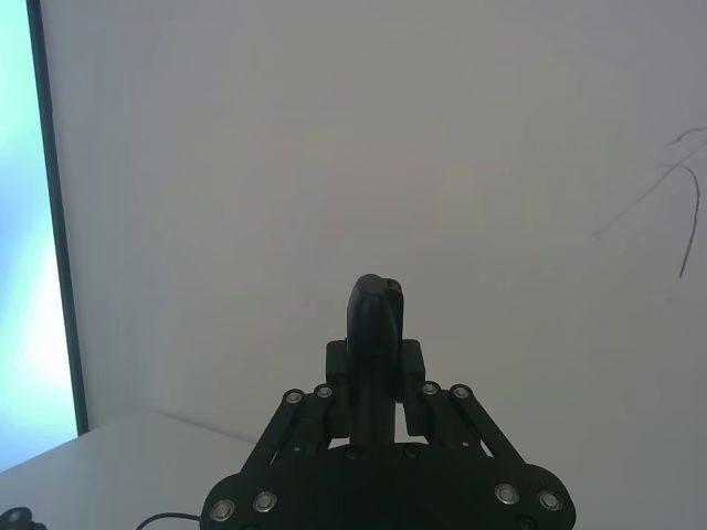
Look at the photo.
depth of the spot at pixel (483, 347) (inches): 20.0
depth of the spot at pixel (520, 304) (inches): 18.8
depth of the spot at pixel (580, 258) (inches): 17.5
